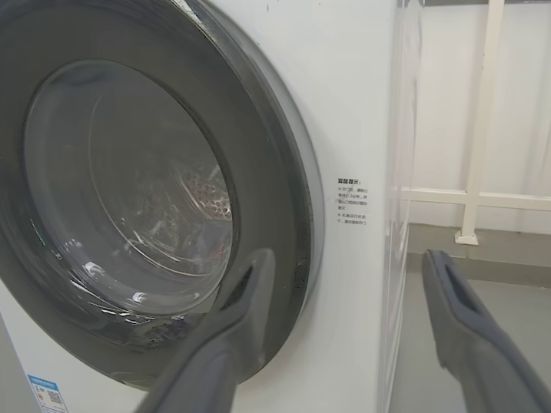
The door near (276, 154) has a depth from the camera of thirty-two centimetres.
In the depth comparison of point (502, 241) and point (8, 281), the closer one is point (8, 281).
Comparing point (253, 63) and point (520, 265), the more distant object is point (520, 265).
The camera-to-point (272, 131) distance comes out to thirty-two centimetres.
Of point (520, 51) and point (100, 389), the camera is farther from point (520, 51).
